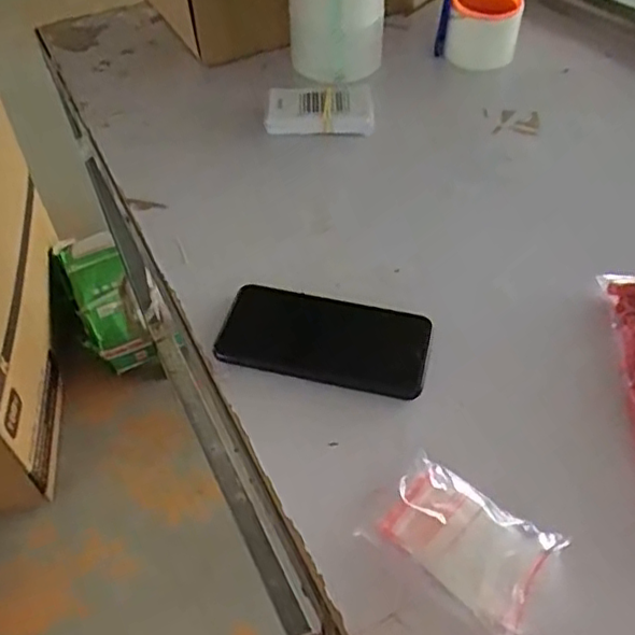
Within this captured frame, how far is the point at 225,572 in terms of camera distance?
128.2 centimetres

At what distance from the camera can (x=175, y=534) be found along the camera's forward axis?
1.30 metres

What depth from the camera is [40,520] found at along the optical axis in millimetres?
1292

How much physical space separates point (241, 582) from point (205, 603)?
0.08m

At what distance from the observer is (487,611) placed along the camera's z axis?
37.8 cm

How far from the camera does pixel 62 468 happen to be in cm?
131.0

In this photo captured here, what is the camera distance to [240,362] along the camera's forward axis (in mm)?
502

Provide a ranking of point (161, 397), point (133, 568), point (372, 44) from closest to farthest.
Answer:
1. point (372, 44)
2. point (133, 568)
3. point (161, 397)

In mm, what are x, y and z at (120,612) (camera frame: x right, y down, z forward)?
(-381, 570, 1272)

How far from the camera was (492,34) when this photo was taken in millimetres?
794

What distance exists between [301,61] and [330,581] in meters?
0.63

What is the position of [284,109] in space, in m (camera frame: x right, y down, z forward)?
(-0.037, -0.233, 0.736)

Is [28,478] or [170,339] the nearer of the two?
[28,478]

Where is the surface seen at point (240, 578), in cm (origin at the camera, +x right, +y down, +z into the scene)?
(-14.9, 50.6, 128.0)

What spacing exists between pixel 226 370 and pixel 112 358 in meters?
1.01

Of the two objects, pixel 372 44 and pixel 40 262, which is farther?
pixel 40 262

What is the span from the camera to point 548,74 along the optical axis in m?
0.78

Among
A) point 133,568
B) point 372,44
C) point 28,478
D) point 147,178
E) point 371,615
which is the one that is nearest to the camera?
point 371,615

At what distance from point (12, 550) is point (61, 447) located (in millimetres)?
211

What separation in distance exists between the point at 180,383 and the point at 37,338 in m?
0.32

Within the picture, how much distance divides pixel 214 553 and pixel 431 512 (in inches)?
38.70

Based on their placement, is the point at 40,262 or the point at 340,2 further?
the point at 40,262

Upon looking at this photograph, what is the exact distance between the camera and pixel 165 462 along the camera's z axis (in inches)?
53.42
